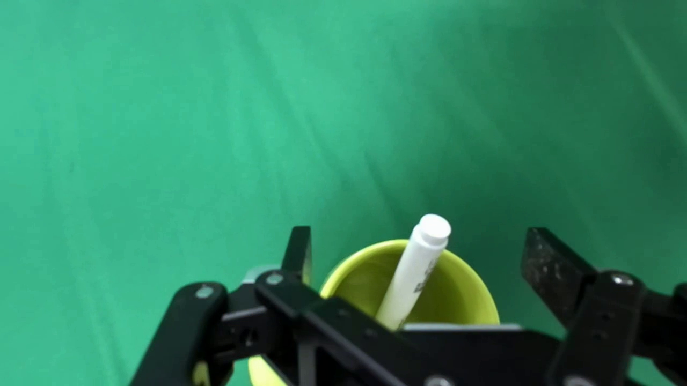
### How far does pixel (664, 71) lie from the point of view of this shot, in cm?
30.5 cm

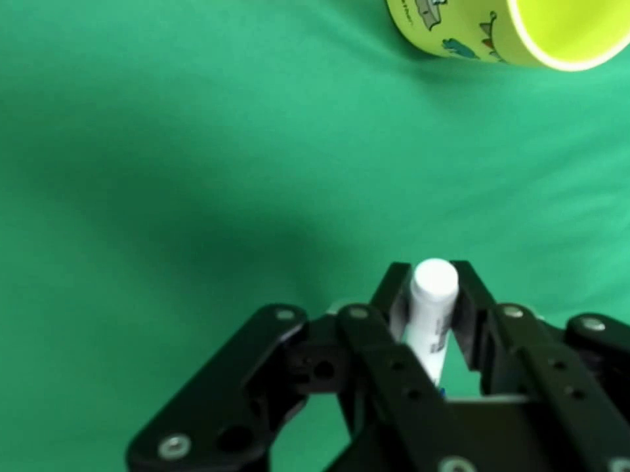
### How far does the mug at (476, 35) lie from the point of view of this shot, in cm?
20.1 cm

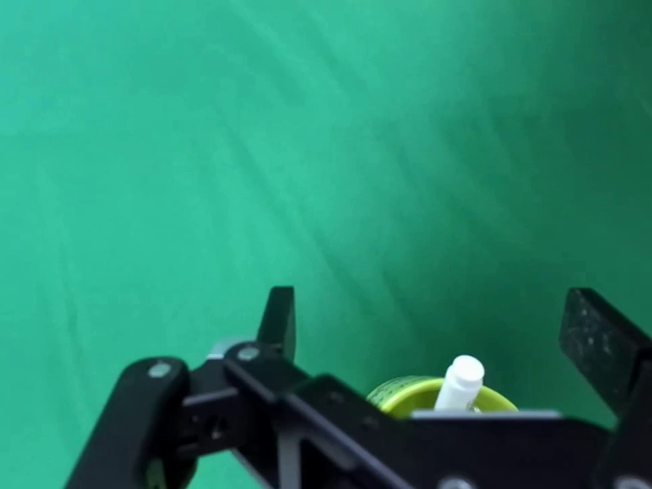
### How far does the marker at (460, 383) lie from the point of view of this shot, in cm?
19.6 cm

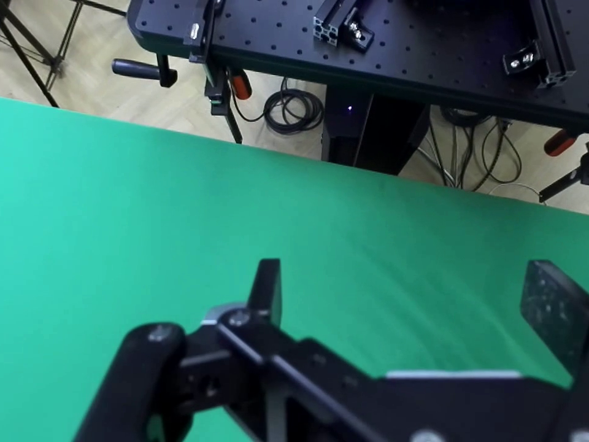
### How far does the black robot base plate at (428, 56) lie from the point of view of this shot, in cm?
50.3 cm

